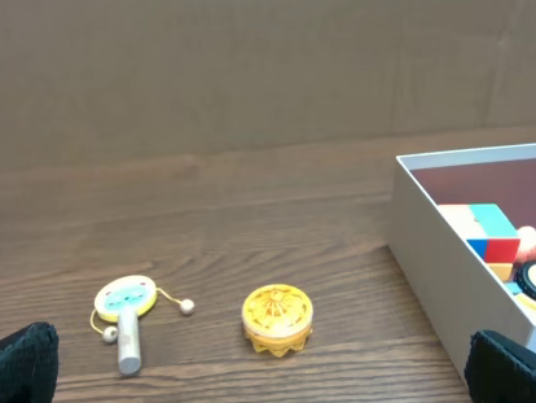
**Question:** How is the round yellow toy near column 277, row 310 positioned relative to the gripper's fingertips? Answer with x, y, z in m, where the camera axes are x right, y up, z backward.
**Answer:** (0.010, -0.049, -0.211)

